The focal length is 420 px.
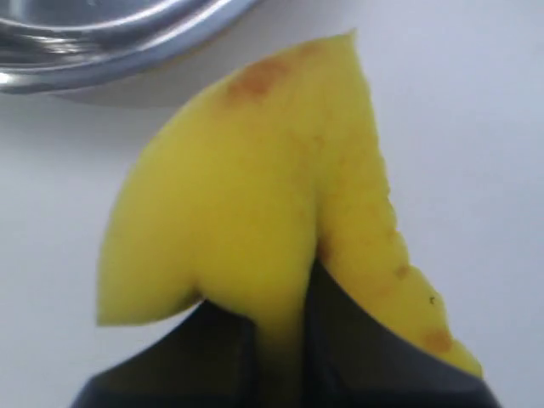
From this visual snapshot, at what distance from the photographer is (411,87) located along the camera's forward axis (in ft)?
0.61

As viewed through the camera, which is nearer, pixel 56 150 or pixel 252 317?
pixel 252 317

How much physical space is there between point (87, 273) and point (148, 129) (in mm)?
72

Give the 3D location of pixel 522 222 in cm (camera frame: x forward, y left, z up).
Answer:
(19.8, -11.8, -1.7)

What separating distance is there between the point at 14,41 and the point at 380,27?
0.501ft

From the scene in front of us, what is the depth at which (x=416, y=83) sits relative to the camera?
18.6 cm

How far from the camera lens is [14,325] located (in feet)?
0.64

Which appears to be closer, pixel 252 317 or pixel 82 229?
pixel 252 317

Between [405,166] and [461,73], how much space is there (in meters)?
0.05

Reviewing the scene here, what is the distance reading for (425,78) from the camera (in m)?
0.19

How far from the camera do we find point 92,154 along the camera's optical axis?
0.598ft

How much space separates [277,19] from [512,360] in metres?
0.20

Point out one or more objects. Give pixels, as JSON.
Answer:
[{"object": "pinched sponge", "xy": [246, 187]}]

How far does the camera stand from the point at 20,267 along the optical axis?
0.19 metres

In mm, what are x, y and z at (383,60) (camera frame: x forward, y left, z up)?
(184, -50, 54)

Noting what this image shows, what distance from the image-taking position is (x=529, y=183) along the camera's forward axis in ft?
0.64

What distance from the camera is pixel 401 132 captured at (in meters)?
0.19
